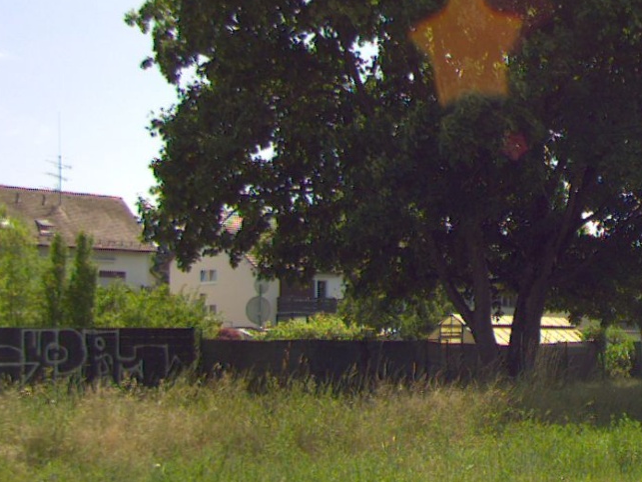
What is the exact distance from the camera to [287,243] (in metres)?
25.5

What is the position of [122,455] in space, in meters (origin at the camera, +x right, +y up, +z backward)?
(-1.78, -1.92, -9.57)

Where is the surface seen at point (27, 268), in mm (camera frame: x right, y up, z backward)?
(-8369, -817, -31168)

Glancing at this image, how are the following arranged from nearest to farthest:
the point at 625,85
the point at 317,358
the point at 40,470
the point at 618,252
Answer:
the point at 40,470
the point at 625,85
the point at 618,252
the point at 317,358

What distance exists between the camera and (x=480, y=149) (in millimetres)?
19400

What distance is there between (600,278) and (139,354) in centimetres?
1195

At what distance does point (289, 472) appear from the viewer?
8425 mm

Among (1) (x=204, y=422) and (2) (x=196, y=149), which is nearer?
(1) (x=204, y=422)

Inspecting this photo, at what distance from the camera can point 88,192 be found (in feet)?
210

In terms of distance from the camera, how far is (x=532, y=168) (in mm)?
16973

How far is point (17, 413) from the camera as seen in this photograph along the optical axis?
10.4m

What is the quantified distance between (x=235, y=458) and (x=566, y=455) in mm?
3020

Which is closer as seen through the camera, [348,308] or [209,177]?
[209,177]

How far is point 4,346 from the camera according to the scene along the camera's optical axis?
2222cm

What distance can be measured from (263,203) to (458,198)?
29.0 feet

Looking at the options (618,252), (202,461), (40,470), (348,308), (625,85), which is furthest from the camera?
(348,308)

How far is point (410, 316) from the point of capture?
163ft

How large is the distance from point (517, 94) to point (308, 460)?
10712mm

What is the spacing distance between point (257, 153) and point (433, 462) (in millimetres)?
17242

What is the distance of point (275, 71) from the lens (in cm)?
2213

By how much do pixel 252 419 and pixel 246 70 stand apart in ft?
36.8

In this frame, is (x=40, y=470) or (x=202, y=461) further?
(x=202, y=461)

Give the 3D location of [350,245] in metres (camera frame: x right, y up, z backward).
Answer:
(0.78, -0.11, -24.61)
